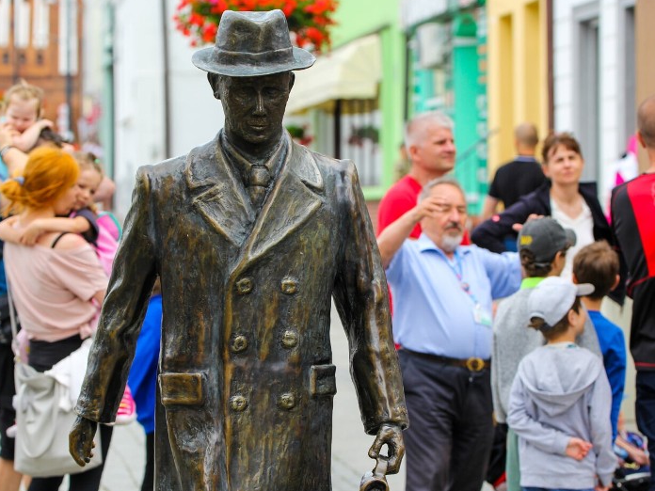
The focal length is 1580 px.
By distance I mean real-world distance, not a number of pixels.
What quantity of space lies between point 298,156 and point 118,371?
2.59 feet

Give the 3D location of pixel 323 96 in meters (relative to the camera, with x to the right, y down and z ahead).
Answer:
(-0.07, -2.35, 24.89)

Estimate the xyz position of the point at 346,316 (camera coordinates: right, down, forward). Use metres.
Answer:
(0.05, 0.20, 4.48)

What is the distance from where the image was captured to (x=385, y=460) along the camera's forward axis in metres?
4.20

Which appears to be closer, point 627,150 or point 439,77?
point 627,150

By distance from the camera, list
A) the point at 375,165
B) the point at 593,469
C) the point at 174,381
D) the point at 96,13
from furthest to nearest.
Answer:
1. the point at 96,13
2. the point at 375,165
3. the point at 593,469
4. the point at 174,381

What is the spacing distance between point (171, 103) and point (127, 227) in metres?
27.0

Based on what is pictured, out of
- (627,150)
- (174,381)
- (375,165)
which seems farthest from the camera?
(375,165)

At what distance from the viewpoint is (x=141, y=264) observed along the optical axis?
171 inches

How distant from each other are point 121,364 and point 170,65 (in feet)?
88.3

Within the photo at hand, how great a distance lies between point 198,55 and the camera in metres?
4.27

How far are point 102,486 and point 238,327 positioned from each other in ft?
16.9

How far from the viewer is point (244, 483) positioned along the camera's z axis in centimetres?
416

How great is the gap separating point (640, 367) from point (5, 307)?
2.90 meters

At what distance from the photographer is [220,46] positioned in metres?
4.23

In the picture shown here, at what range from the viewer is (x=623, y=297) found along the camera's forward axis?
25.5 ft

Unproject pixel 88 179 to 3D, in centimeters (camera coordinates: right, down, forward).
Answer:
(-113, -31, 749)

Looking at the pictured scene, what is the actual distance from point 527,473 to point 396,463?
7.15 ft

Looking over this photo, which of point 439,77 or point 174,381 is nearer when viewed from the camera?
point 174,381

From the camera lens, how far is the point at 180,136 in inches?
1218

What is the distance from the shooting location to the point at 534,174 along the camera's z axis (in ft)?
35.1

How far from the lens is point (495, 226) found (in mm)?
8172

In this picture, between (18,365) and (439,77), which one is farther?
(439,77)
